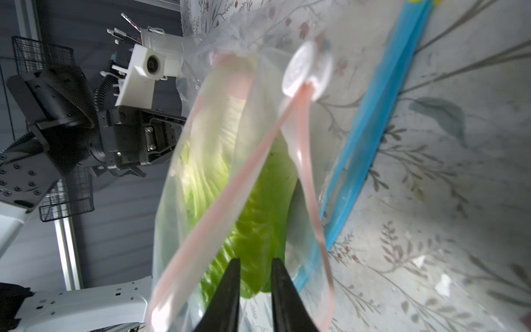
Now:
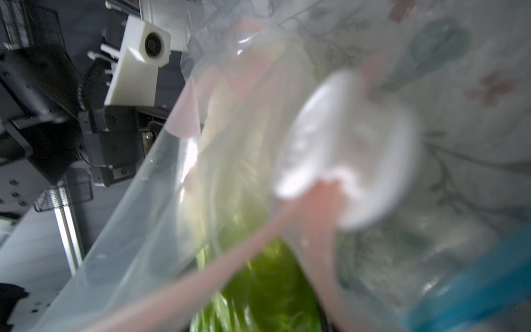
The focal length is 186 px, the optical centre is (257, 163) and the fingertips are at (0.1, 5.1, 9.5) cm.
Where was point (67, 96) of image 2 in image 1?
[85, 102]
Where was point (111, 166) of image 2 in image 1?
[120, 154]
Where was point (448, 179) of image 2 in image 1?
[334, 120]
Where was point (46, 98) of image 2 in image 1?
[66, 105]
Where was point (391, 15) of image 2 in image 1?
[300, 35]
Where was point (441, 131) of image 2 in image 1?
[328, 95]
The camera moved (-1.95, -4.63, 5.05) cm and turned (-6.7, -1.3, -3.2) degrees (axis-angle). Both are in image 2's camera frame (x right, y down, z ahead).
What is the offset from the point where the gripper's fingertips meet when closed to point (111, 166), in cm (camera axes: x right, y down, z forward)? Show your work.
Match in image 1: (120, 154)
Lens distortion: small
Without the rotation = (120, 154) rotated by (6.7, 1.3, 3.2) degrees = (126, 125)
Parallax in y = 125 - 166 = -41 px
Pixels from centre = 125 - 163 = -38 px
Depth = (focal length × move down - pixels from centre × move ahead) / parallax = (186 × (-4.63) - (-38) × 5.05) / (-41) = (-861.18 - (-191.9)) / (-41) = -669.28 / (-41) = 16.3 cm
Right of the camera = (x - centre x) × depth / focal length = (111 - 257) × 16.3 / 186 = -12.8 cm
Down from the camera = (y - centre y) × depth / focal length = (166 - 163) × 16.3 / 186 = 0.3 cm
From the fingertips = (right, down, depth) - fingertips = (-12.8, 0.3, 16.3) - (0.1, 5.1, 9.5) = (-12.9, -4.8, 6.8) cm
Is that point where the fingertips would close? no
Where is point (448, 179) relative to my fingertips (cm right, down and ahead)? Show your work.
Match in image 1: (334, 120)
Lens distortion: small
Without the rotation = (334, 120) rotated by (6.7, 1.3, 3.2) degrees = (345, 101)
Parallax in x = 345 - 448 = -103 px
Pixels from centre = 345 - 257 = 88 px
Depth = (focal length × move right - pixels from centre × move ahead) / parallax = (186 × (-1.95) - 88 × 5.05) / (-103) = (-362.7 - 444.4) / (-103) = -807.1 / (-103) = 7.8 cm
Right of the camera = (x - centre x) × depth / focal length = (448 - 257) × 7.8 / 186 = 8.0 cm
Down from the camera = (y - centre y) × depth / focal length = (179 - 163) × 7.8 / 186 = 0.7 cm
From the fingertips = (right, down, depth) - fingertips = (8.0, 0.7, 7.8) - (0.1, 5.1, 9.5) = (7.9, -4.4, -1.7) cm
Is that point where the fingertips would close? no
